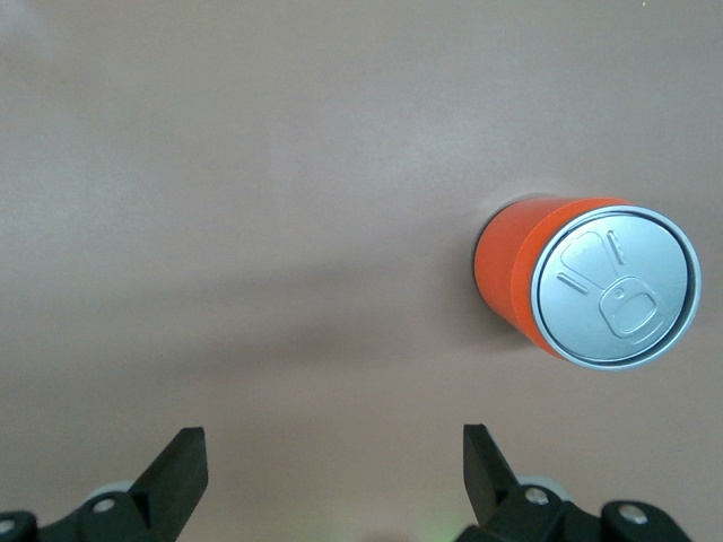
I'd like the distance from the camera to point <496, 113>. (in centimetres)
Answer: ~58.7 centimetres.
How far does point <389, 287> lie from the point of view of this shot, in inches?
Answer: ~24.7 inches.
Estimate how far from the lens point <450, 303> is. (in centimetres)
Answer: ~63.1 centimetres.
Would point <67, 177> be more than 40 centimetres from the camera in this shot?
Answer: Yes.
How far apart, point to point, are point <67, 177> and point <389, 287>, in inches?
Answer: ~18.8 inches.
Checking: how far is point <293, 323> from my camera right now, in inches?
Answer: ~25.1 inches.
